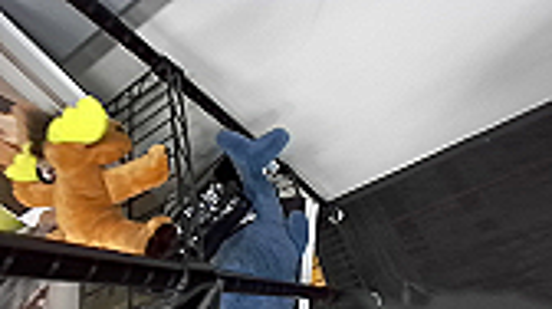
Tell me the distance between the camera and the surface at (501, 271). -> 36.3 inches
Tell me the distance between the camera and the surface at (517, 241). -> 36.7 inches
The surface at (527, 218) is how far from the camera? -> 37.1 inches
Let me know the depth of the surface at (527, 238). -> 36.4 inches
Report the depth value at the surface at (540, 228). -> 36.2 inches
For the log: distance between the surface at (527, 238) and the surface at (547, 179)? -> 8.6 inches
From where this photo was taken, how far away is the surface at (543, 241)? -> 35.5 inches
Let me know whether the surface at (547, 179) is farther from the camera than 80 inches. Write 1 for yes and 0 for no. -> 0
